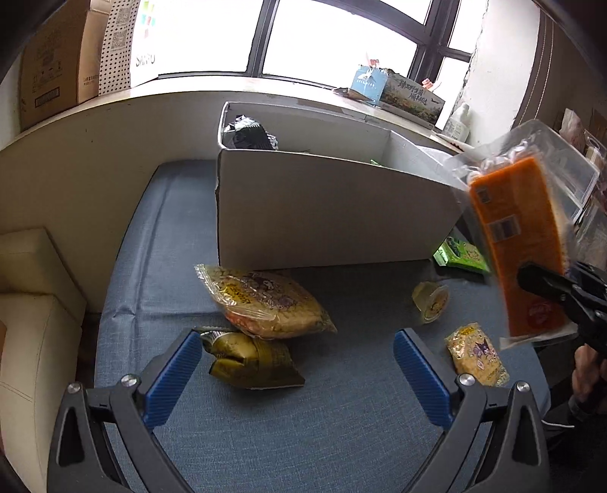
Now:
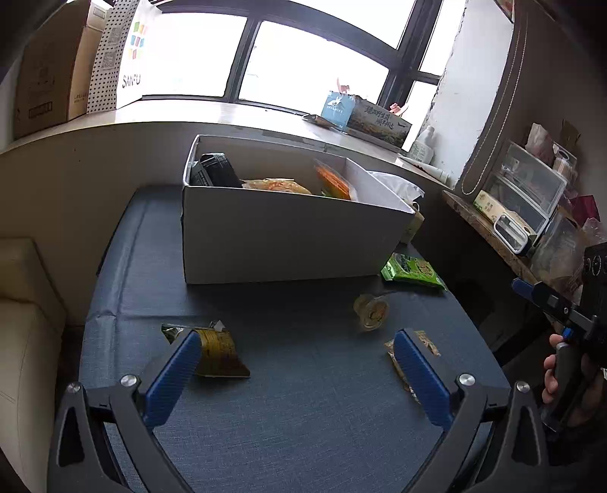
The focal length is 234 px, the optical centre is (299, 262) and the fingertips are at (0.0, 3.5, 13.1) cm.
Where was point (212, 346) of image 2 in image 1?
[262, 355]
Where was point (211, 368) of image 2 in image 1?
[261, 379]
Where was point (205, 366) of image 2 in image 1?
[254, 378]
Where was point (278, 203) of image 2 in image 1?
[325, 170]
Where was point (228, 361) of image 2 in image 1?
[280, 370]
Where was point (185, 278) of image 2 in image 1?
[219, 262]
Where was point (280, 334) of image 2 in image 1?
[337, 331]
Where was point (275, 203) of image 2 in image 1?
[322, 170]
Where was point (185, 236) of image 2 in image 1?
[220, 211]
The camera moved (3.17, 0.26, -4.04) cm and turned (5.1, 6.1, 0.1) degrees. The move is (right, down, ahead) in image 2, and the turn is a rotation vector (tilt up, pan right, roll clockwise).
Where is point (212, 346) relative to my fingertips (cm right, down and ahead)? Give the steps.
Same point in image 1: (262, 355)
Lens distortion: too large to triangulate
Depth ≈ 16.8 cm
Right of the camera ≈ -6.9 cm
Down from the camera ≈ 6.6 cm
From the fingertips = (right, down, depth) − fingertips = (-6.9, 6.6, 16.8) − (0.0, 3.5, 13.1) = (-6.9, 3.1, 3.7) cm
Between the fingers? no
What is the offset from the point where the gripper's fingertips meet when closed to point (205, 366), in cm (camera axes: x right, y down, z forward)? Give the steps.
Same point in image 1: (254, 378)
Lens distortion: too large to triangulate
Depth ≈ 16.6 cm
Right of the camera ≈ -7.6 cm
Down from the camera ≈ 8.4 cm
From the fingertips = (right, down, depth) − fingertips = (-7.6, 8.4, 16.6) − (0.0, 3.5, 13.1) = (-7.6, 4.9, 3.5) cm
Between the fingers? no
